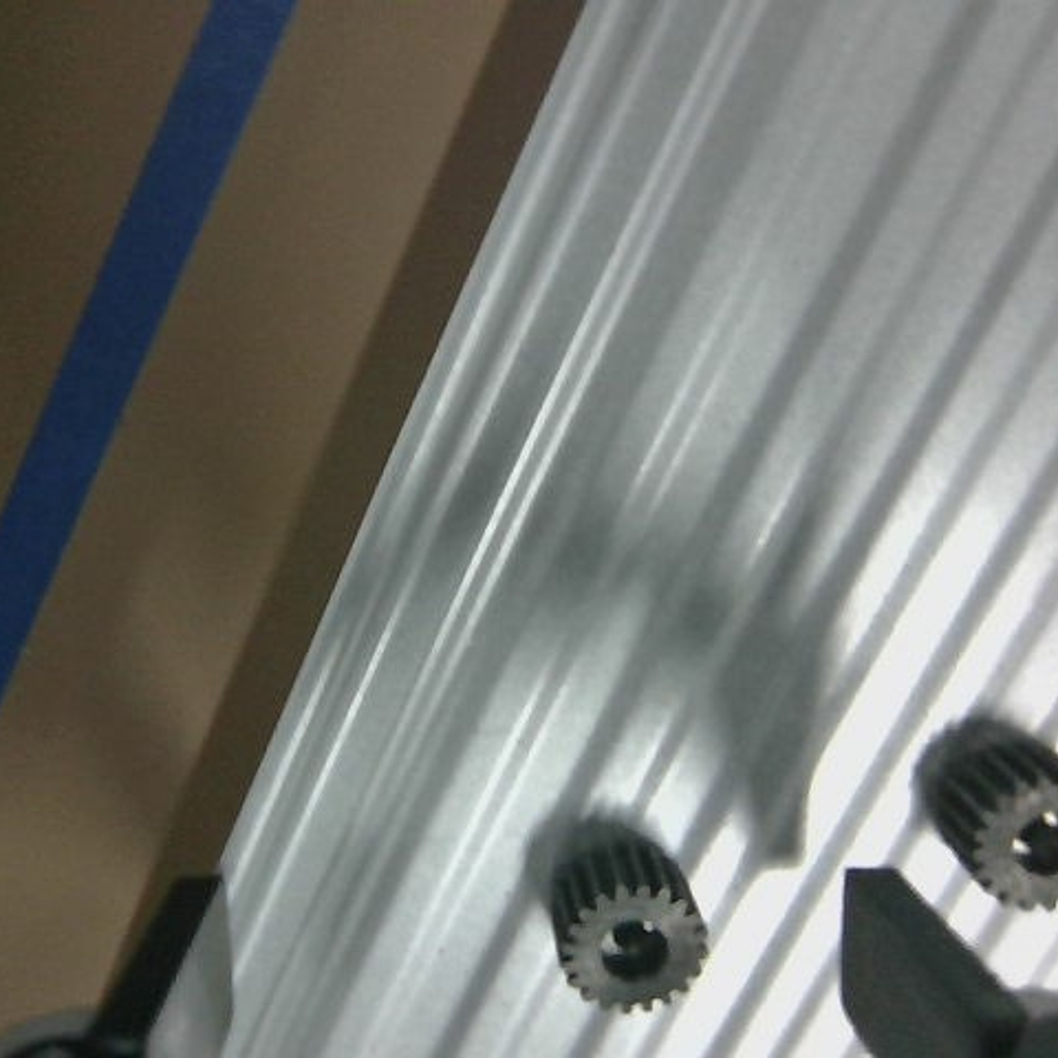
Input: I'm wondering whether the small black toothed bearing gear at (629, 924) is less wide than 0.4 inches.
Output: No.
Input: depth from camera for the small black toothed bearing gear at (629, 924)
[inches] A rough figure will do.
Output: Around 6 inches.
